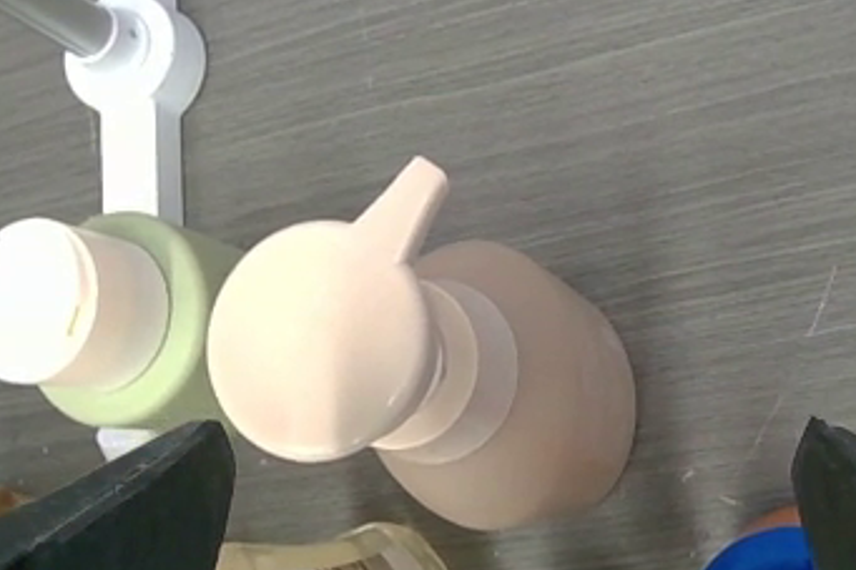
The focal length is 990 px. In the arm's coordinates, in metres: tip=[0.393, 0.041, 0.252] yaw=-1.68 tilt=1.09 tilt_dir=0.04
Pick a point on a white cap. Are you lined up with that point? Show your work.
White cap: pixel (71, 302)
Where the gripper would land if it went straight down: (692, 494)
Offset right in the picture ≈ -0.148 m
Offset up in the picture ≈ 0.048 m
Picture right, in the arm's axes = (cos(yaw), sin(yaw)) = (cos(-1.68), sin(-1.68)) = (-0.109, -0.994)
Picture up, in the arm's axes = (-sin(yaw), cos(yaw)) = (0.994, -0.109)
Move = offset right × picture right + offset up × picture up = -0.148 × (-0.109, -0.994) + 0.048 × (0.994, -0.109) = (0.064, 0.142) m
Goal = tip + move = (0.393, 0.041) + (0.064, 0.142) = (0.457, 0.183) m
Length of the move = √(0.064² + 0.142²) = 0.156 m
Lined up (within 0.02 m)? 0.156 ≥ 0.02, so no
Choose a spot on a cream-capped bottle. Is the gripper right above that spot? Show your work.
Cream-capped bottle: pixel (332, 360)
Where the gripper would land if it went straight down: (692, 494)
Offset right in the picture ≈ -0.043 m
Offset up in the picture ≈ 0.019 m
Picture right, in the arm's axes = (cos(yaw), sin(yaw)) = (cos(-1.68), sin(-1.68)) = (-0.109, -0.994)
Picture up, in the arm's axes = (-sin(yaw), cos(yaw)) = (0.994, -0.109)
Move = offset right × picture right + offset up × picture up = -0.043 × (-0.109, -0.994) + 0.019 × (0.994, -0.109) = (0.024, 0.041) m
Goal = tip + move = (0.393, 0.041) + (0.024, 0.041) = (0.417, 0.082) m
Length of the move = √(0.024² + 0.041²) = 0.048 m
Lined up (within 0.02 m)? 0.048 ≥ 0.02, so no
